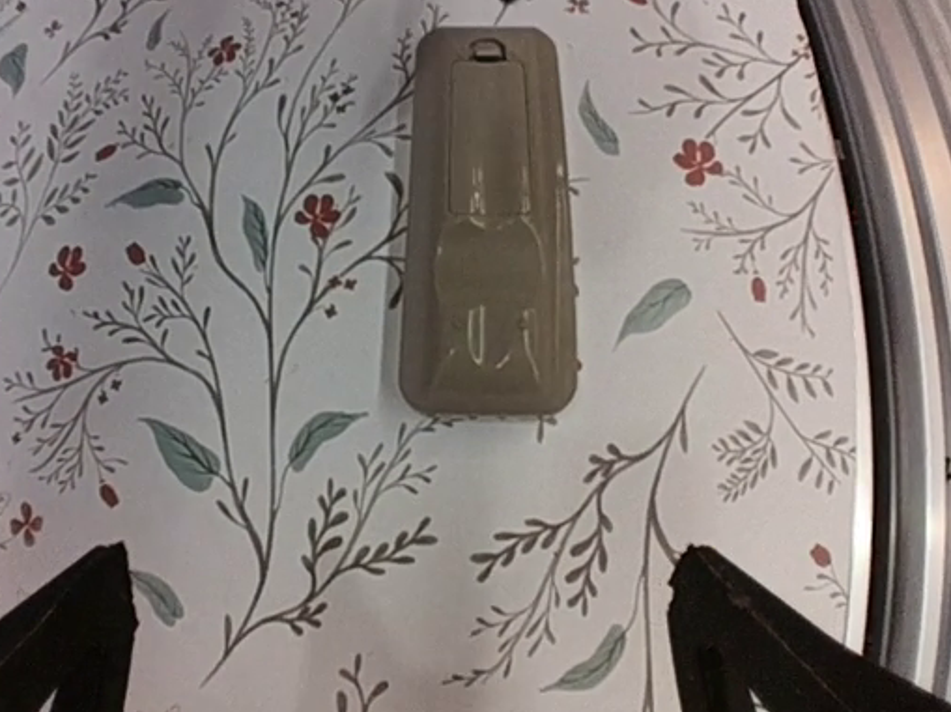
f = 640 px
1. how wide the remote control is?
About 47 mm.
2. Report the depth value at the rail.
About 188 mm.
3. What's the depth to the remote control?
About 177 mm.
